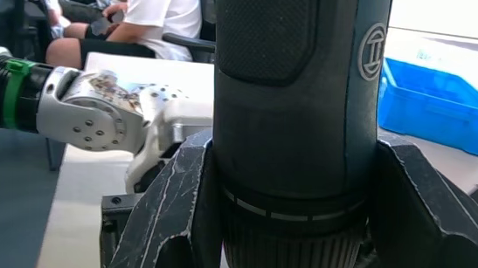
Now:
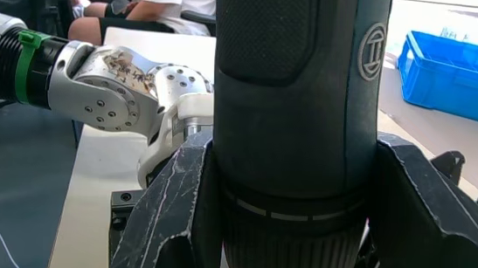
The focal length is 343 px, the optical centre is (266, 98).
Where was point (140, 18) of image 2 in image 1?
[121, 40]
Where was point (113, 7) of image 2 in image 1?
[93, 28]
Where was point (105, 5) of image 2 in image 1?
[85, 26]
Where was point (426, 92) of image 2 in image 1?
[398, 118]
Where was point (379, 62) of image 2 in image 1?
on the gripper
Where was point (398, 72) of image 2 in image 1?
hidden
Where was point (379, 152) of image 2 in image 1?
on the gripper
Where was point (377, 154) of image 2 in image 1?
on the gripper
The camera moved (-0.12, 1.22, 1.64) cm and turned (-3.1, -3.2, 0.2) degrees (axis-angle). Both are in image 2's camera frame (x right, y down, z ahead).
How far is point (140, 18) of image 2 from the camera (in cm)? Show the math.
Same point in image 1: (121, 40)
Lens distortion: small
With the camera's turn undone = (121, 40) rotated by (3.1, 3.2, -0.2) degrees = (141, 23)
Parallax in y = 23 - 18 = 5 px, too small to triangulate
Depth by eye ≈ 134.4 cm
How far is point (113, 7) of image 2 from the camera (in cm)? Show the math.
Same point in image 1: (93, 28)
Lens distortion: small
With the camera's turn undone = (93, 28) rotated by (3.1, 3.2, -0.2) degrees = (114, 11)
Parallax in y = 11 - 7 = 4 px, too small to triangulate
Depth by eye ≈ 144.1 cm
